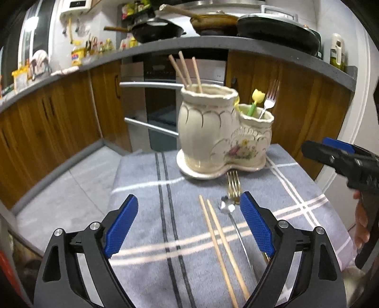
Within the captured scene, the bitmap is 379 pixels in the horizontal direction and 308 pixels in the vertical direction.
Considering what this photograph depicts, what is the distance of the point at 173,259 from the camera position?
0.484ft

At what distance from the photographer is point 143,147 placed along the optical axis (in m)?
0.881

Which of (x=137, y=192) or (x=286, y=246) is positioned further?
(x=137, y=192)

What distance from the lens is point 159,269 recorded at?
13.4 centimetres

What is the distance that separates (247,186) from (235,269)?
0.500 ft

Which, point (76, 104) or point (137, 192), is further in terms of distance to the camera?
point (76, 104)

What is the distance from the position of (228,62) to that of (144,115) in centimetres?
50.2

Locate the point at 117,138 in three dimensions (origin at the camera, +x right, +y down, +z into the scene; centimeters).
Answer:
(-55.7, -14.2, 101.8)

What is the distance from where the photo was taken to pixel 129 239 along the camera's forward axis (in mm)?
161

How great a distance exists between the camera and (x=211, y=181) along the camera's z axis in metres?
0.260

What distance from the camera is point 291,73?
30.2cm

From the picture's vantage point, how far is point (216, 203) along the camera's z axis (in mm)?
222

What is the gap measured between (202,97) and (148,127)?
1.832 ft

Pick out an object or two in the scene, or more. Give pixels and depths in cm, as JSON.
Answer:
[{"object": "cream two-pot ceramic holder", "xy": [213, 135], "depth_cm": 19.5}, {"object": "gold fork", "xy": [233, 185], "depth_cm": 24.7}, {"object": "flower-headed silver spoon", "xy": [226, 207], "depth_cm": 21.0}, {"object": "oven", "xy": [161, 107], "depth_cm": 63.5}, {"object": "silver fork", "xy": [269, 99], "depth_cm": 24.4}, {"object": "grey counter", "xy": [213, 45], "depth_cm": 35.6}]

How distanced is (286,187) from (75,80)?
1.327m

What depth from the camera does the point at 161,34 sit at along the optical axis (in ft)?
2.227

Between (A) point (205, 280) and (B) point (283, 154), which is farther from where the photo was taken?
(B) point (283, 154)

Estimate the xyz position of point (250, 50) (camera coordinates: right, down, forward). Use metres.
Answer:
(0.175, -0.306, 0.312)
